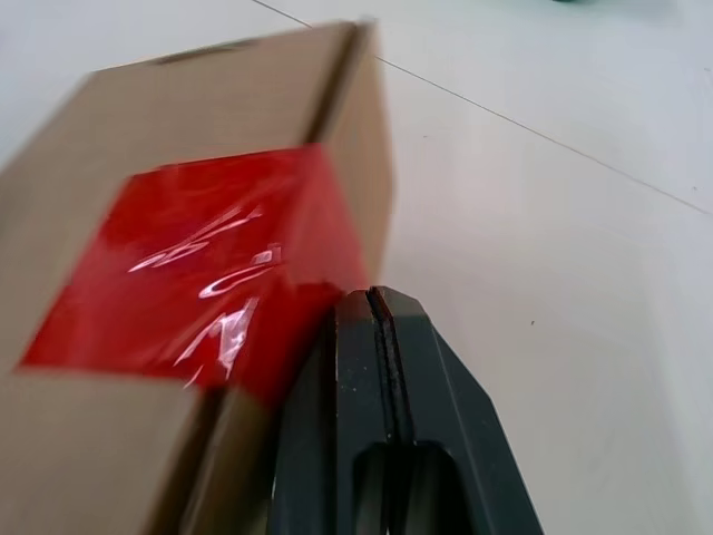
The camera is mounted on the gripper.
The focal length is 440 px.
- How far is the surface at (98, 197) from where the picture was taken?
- 10.1 centimeters
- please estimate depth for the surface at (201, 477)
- 6.2 centimeters
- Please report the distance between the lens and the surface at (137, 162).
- 10.4 centimeters
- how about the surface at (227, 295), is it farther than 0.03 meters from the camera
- yep
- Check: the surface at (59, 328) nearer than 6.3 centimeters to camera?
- nope
